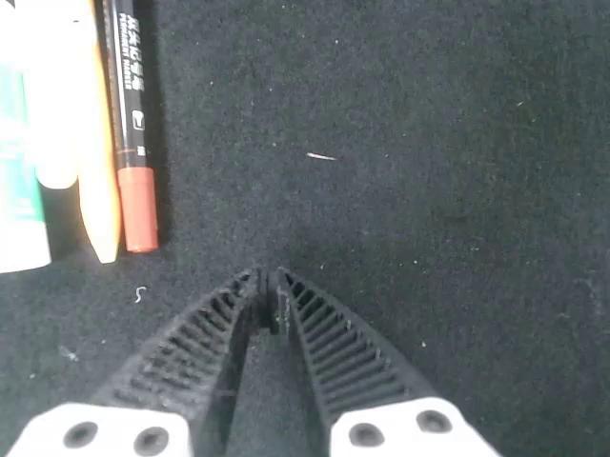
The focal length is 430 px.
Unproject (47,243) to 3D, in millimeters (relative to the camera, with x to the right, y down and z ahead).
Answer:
(-76, 7, 132)

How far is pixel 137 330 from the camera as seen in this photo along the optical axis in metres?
0.138

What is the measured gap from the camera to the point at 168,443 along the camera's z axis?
72 millimetres

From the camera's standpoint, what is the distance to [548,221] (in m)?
0.146

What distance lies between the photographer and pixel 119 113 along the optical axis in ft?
0.449

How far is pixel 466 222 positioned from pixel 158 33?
0.396ft

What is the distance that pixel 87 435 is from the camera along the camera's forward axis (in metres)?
0.074

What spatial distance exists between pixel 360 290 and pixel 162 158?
0.078m

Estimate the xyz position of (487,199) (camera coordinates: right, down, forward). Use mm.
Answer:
(63, -7, 146)

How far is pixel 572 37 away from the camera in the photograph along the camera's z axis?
14.9 cm

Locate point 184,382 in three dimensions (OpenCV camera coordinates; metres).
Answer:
(-0.023, 0.032, 0.086)

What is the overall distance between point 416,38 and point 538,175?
0.062 meters

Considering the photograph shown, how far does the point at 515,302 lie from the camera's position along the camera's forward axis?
0.474 feet

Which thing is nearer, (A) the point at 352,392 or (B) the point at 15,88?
(A) the point at 352,392

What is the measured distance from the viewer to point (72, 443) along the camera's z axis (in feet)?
0.236

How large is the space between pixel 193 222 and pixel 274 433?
72 mm

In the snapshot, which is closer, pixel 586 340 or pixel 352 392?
pixel 352 392

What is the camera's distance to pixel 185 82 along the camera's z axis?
14.4 centimetres

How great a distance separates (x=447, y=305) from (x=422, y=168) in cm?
4.6

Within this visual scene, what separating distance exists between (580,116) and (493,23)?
1.72 inches
